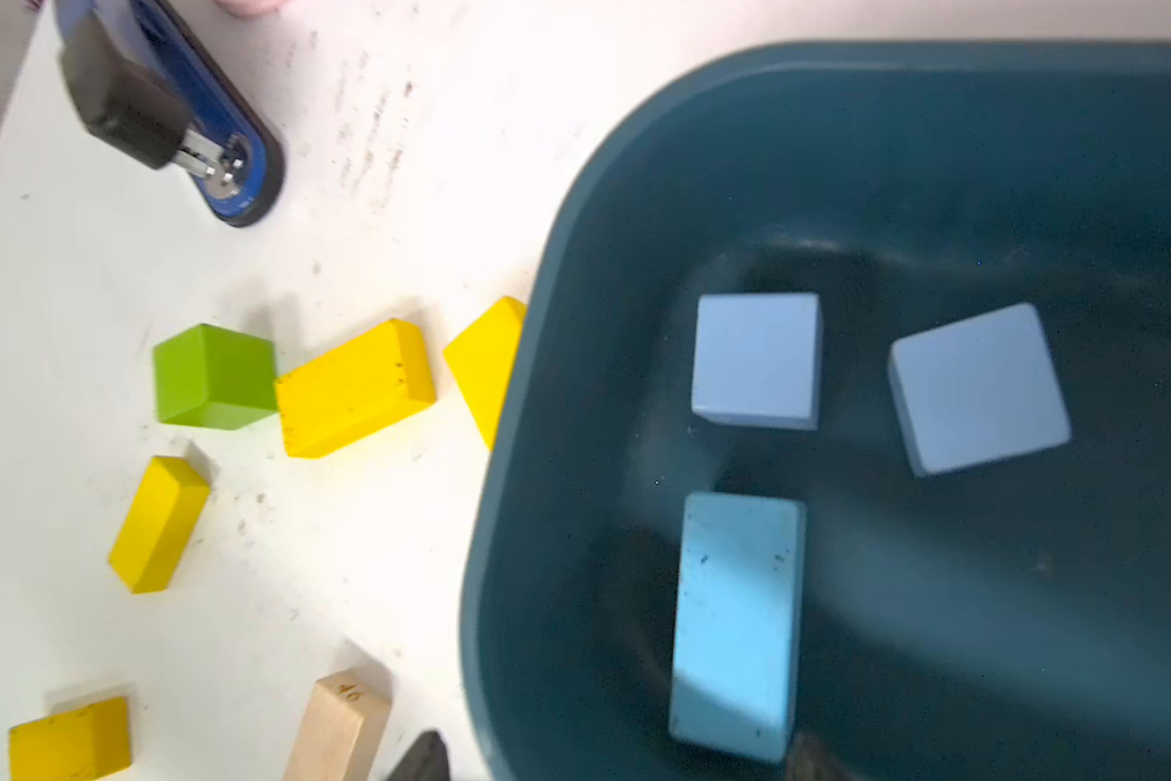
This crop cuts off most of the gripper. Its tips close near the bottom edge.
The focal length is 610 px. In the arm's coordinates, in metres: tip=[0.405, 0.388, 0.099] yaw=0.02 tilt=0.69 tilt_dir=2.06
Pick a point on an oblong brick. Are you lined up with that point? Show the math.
Oblong brick: at (738, 626)
Where the gripper would land if lowered vertically: (710, 681)
Error right in the image ≈ 0.007 m
Error up in the image ≈ 0.013 m
Image right, in the arm's axes = (cos(yaw), sin(yaw)) = (cos(0.02), sin(0.02)) = (1.000, 0.020)
Image up, in the arm's axes = (-sin(yaw), cos(yaw)) = (-0.020, 1.000)
Move = error right * image right + error up * image up = 0.007 * (1.000, 0.020) + 0.013 * (-0.020, 1.000) = (0.007, 0.013) m
Goal = tip + move = (0.405, 0.388) + (0.007, 0.013) = (0.412, 0.401) m
Distance to move = sqrt(0.007^2 + 0.013^2) = 0.015 m
Lined up (within 0.02 m)? 0.015 < 0.02, so yes
